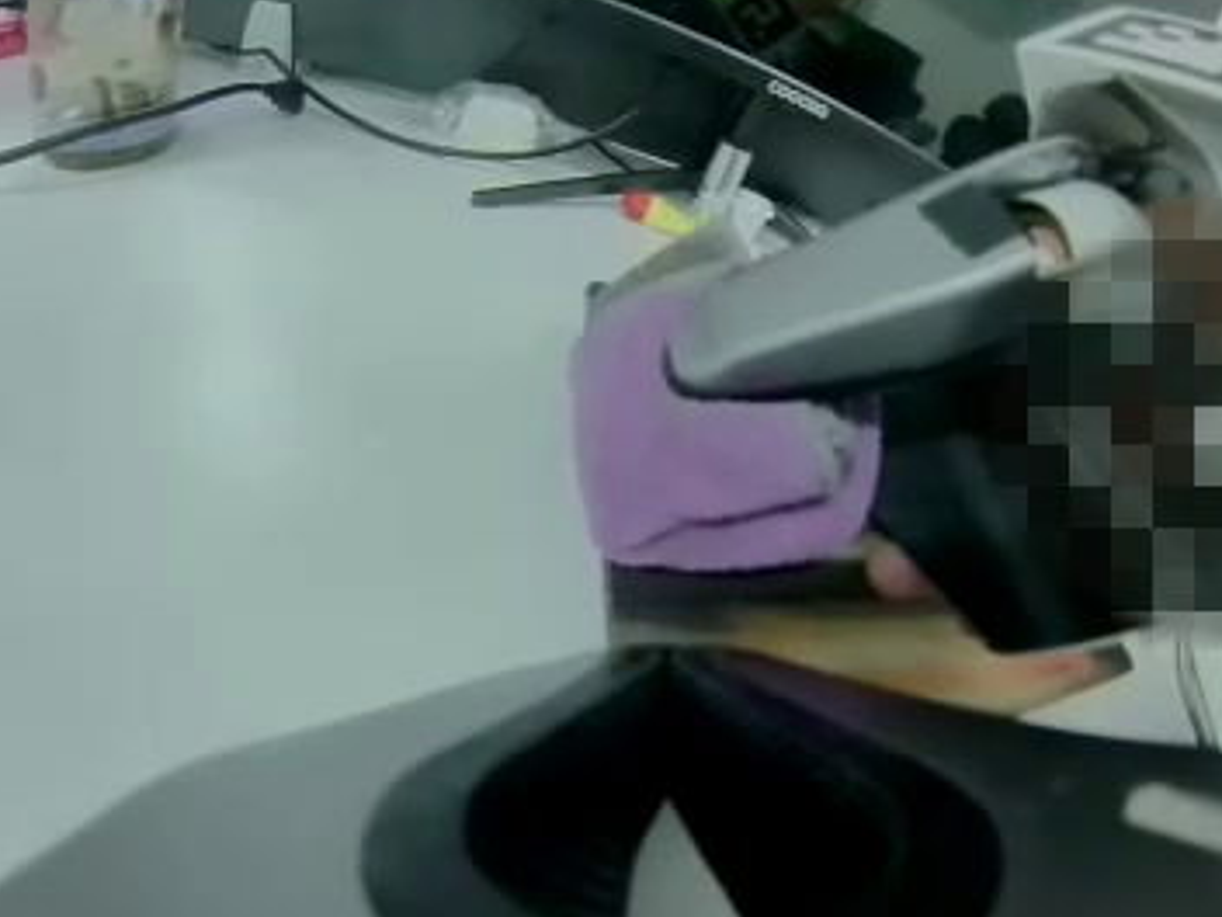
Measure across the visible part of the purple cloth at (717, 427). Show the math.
Physical size ~ 7.0 cm
Opposite edges: (574, 427), (873, 427)
Size in the image = 873 - 574 = 299 px
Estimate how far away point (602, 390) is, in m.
0.126
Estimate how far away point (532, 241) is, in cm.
25.7
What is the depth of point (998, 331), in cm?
8.9
